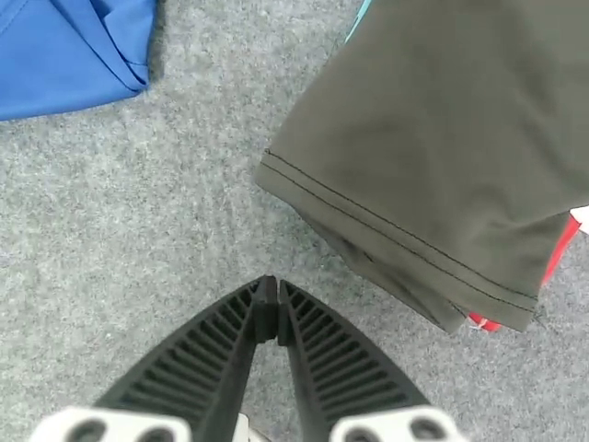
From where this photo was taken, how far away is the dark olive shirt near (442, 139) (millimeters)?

210 millimeters

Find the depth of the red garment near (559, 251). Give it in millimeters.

223 millimeters

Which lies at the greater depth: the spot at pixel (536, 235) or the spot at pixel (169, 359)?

the spot at pixel (536, 235)

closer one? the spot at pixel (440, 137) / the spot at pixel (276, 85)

the spot at pixel (440, 137)

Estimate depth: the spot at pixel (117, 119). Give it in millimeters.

248 millimeters

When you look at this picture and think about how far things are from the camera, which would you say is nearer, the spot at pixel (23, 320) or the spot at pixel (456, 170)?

the spot at pixel (456, 170)

